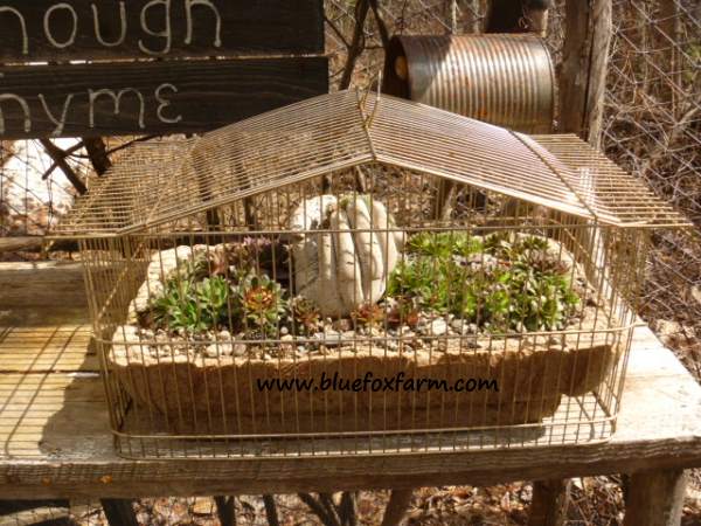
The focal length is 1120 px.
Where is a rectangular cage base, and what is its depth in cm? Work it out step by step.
Location: (370, 442)
Edges: (118, 449), (612, 428)
Size in pixels = sqrt((612 - 118)^2 + (449 - 428)^2) = 494 px
Real size: about 38.9 cm
Depth = focal length * real size / size in pixels = 1120 * 38.9 / 494 = 88.2 cm
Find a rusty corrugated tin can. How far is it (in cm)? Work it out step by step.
Location: (477, 77)
Edges: (387, 61), (554, 91)
Size in pixels = sqrt((554 - 387)^2 + (91 - 61)^2) = 170 px
Real size: about 16.3 cm
Depth = focal length * real size / size in pixels = 1120 * 16.3 / 170 = 107.4 cm
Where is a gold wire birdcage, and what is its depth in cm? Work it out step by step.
Location: (360, 283)
Edges: (89, 292), (640, 274)
Size in pixels = sqrt((640 - 89)^2 + (292 - 274)^2) = 551 px
Real size: about 43.6 cm
Depth = focal length * real size / size in pixels = 1120 * 43.6 / 551 = 88.6 cm
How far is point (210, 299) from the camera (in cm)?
88.9
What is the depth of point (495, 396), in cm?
87.3
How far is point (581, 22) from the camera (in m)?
1.103
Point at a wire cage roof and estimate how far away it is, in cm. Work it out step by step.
Location: (358, 143)
Edges: (91, 180), (666, 203)
Size in pixels = sqrt((666 - 91)^2 + (203 - 180)^2) = 575 px
Real size: about 45.1 cm
Depth = focal length * real size / size in pixels = 1120 * 45.1 / 575 = 87.8 cm
